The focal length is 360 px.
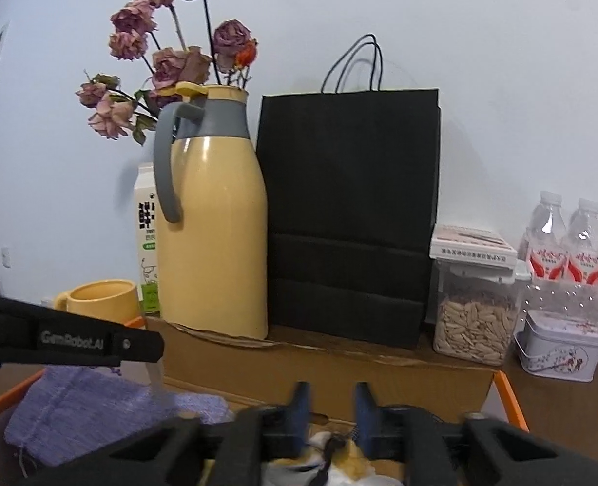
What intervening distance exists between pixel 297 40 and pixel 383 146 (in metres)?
0.293

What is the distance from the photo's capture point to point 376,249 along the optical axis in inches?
17.32

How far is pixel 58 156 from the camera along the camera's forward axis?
0.895 meters

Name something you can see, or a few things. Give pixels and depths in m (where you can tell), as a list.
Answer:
- black USB cable [330,453]
- tin [559,351]: 0.332 m
- purple cloth [89,404]: 0.196 m
- seed jar [472,314]: 0.383 m

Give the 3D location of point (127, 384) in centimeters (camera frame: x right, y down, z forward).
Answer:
(-12.6, 9.6, 22.6)

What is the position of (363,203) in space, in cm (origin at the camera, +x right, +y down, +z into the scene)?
(7.9, -5.1, 44.4)

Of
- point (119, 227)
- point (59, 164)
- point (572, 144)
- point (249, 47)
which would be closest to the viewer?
point (249, 47)

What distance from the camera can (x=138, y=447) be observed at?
2.69 inches

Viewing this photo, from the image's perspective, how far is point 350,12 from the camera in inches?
20.28

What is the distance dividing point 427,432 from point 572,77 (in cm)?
57.6

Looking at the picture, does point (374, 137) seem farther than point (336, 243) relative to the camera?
No

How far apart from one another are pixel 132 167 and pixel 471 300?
0.732m

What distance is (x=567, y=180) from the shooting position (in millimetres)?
419

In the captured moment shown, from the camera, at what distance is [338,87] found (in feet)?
1.785

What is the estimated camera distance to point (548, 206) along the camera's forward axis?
41.5cm

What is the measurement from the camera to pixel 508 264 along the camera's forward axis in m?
0.340

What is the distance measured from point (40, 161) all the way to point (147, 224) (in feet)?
2.633

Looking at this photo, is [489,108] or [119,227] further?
[119,227]
